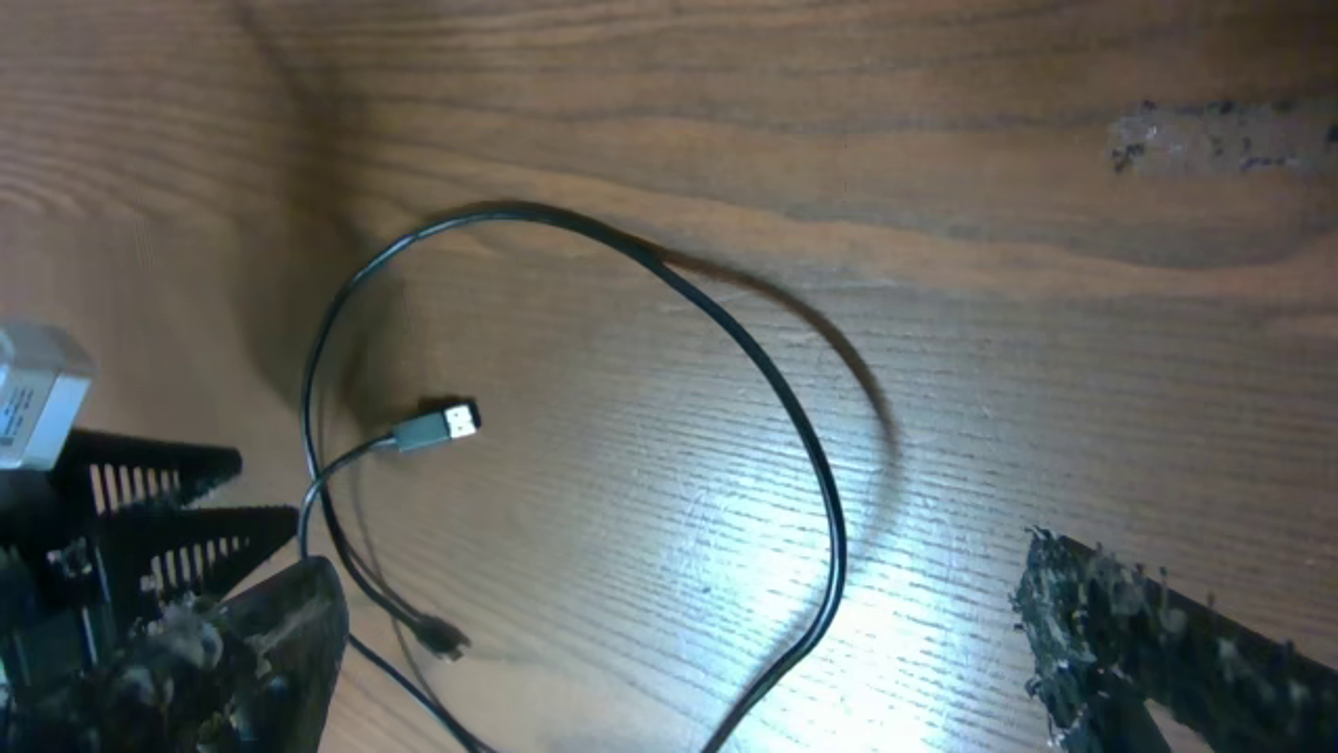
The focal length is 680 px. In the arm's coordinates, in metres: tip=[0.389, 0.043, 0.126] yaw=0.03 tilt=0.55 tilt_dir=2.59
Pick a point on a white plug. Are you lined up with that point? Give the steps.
White plug: pixel (44, 358)
Spot straight below the gripper: (864, 429)
Gap right in the picture: about -0.241 m
Gap up in the picture: about 0.021 m
Picture right, in the arm's axes = (cos(yaw), sin(yaw)) = (cos(0.03), sin(0.03)) = (1.000, 0.030)
Picture up, in the arm's axes = (-sin(yaw), cos(yaw)) = (-0.030, 1.000)
Move = gap right * picture right + gap up * picture up = -0.241 * (1.000, 0.030) + 0.021 * (-0.030, 1.000) = (-0.242, 0.014) m
Target = tip + move = (0.389, 0.043) + (-0.242, 0.014) = (0.147, 0.057) m
Length of the move = sqrt((-0.242)^2 + 0.014^2) = 0.242 m
Lined up (within 0.02 m)? 0.242 >= 0.02, so no
